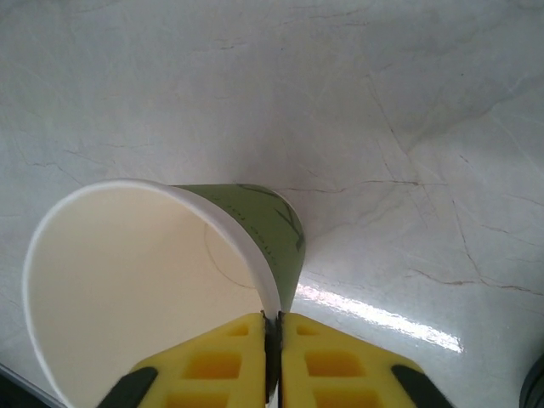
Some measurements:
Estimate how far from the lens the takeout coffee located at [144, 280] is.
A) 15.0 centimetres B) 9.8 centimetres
A) 15.0 centimetres
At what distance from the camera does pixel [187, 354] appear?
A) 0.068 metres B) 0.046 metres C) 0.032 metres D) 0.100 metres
A) 0.068 metres
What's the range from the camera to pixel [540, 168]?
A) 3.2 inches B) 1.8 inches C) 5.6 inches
C) 5.6 inches
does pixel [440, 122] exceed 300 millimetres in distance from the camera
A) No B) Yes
A) No
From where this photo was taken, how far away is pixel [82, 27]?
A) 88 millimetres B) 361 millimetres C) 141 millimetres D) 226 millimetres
D) 226 millimetres
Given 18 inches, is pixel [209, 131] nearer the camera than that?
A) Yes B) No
A) Yes
